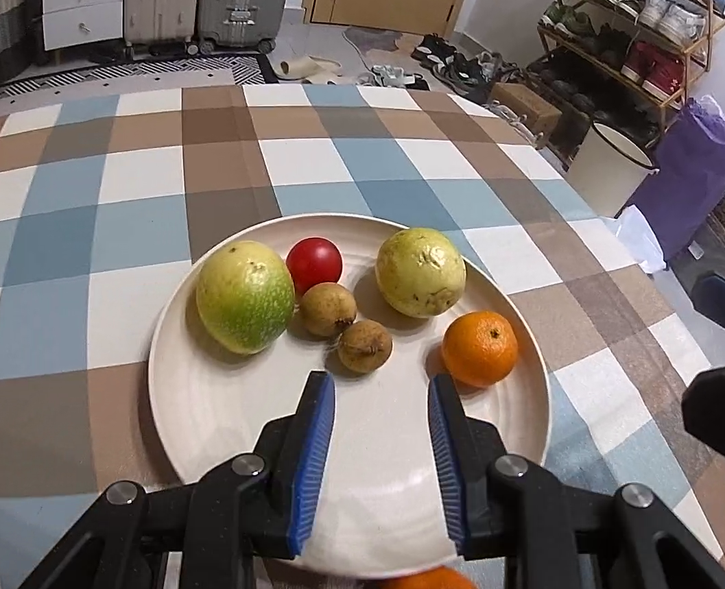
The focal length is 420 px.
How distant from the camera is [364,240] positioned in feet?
0.840

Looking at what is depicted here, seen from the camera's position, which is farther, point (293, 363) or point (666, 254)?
point (666, 254)

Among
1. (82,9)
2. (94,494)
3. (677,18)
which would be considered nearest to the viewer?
(94,494)

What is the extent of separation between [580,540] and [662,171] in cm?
140.5

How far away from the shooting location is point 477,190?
357 millimetres

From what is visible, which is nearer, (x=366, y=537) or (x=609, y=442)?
(x=366, y=537)

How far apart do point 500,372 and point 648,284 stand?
247 mm

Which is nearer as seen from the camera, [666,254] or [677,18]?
[677,18]

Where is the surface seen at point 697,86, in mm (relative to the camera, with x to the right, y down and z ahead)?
(1192, -736, 1011)

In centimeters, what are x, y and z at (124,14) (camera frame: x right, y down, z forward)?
(-91.5, -103.3, 113.4)

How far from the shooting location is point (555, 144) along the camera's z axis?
1.432m

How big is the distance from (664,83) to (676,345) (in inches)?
48.08

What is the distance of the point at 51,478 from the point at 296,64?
1532 mm

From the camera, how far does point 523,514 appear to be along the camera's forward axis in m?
0.064

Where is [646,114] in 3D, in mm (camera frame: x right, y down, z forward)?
(1036, -651, 1184)

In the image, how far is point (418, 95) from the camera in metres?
0.467

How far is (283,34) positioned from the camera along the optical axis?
5.566 feet

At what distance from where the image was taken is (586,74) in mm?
1334

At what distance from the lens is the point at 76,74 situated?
116.1 cm

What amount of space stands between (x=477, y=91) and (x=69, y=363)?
66.66 inches

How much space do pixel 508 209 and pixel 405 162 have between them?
0.101m

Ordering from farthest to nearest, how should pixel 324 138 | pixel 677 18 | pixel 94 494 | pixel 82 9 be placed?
pixel 82 9
pixel 677 18
pixel 324 138
pixel 94 494

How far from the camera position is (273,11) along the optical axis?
1355 millimetres
